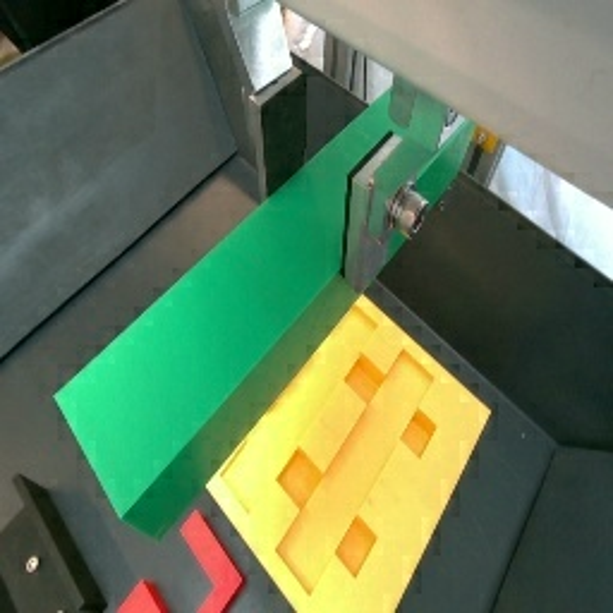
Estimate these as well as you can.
Please tell me the depth of the surface at [144, 49] as seen from the camera.
A: 1675 millimeters
B: 515 millimeters
C: 1130 millimeters
D: 763 millimeters
B
how far away is the surface at [523, 384] from the camera in this shot
A: 97 millimeters
B: 157 millimeters
C: 412 millimeters
D: 254 millimeters
C
What distance is the surface at [305, 288] from the camera at?
A: 140 millimeters
B: 270 millimeters
A
Report the depth value at the surface at [516, 580].
A: 1002 millimeters
B: 1691 millimeters
C: 352 millimeters
D: 594 millimeters
C
The surface at [293, 87] from the surface at [286, 178], distance? Measure in millimetres.
31 millimeters.
closest to cam between the surface at [61, 65] and the surface at [293, 87]?
A: the surface at [61, 65]
B: the surface at [293, 87]
B
Tell me the distance from the camera to the surface at [286, 178].
A: 166 millimeters
B: 82 millimeters
C: 40 millimeters
D: 20 millimeters
A
